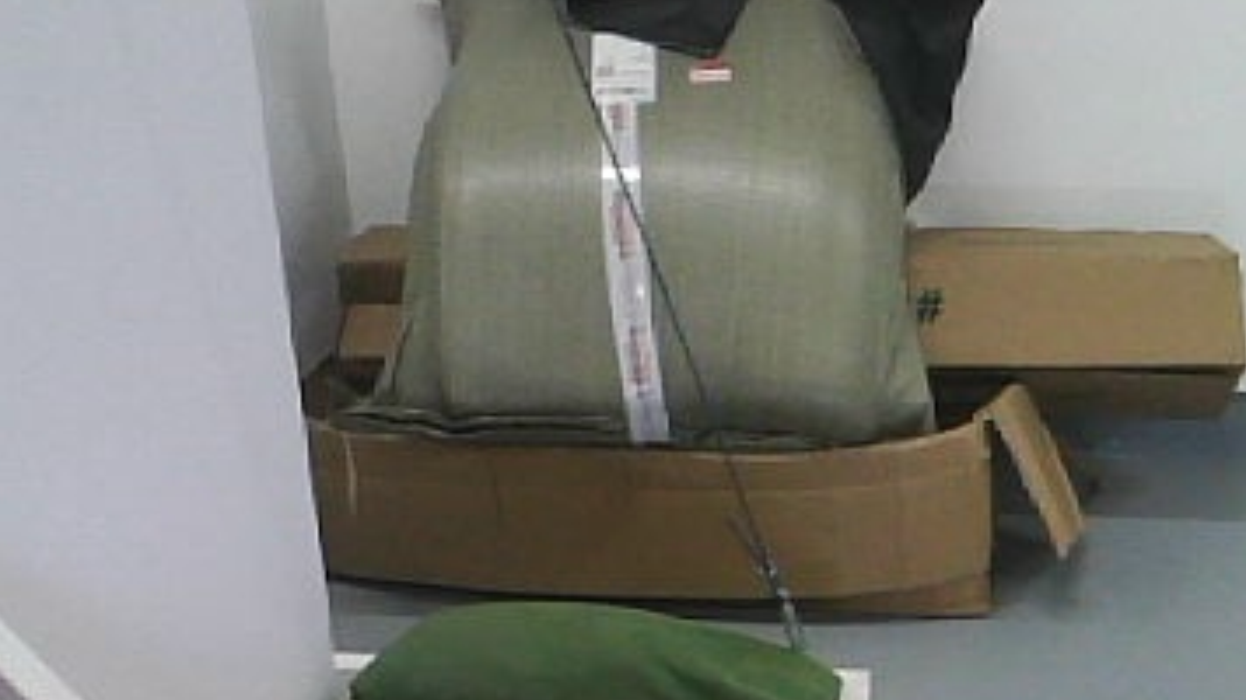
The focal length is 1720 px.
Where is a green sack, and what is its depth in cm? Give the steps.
Position in the image: (495, 670)
Edge pixels: (377, 660), (839, 688)
Span in the image = √((839 - 377)² + (688 - 660)²) = 463 px
True span ≈ 45.1 cm
Distance from the camera = focal length × true span / span in the image = 1720 × 45.1 / 463 = 167.5 cm
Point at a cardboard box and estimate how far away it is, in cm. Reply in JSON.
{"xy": [1104, 320], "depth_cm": 226.9}
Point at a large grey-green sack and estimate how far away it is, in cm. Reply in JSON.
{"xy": [768, 166], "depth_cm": 199.5}
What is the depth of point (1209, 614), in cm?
219.3
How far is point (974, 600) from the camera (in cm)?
217.1
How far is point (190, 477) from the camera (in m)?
1.412
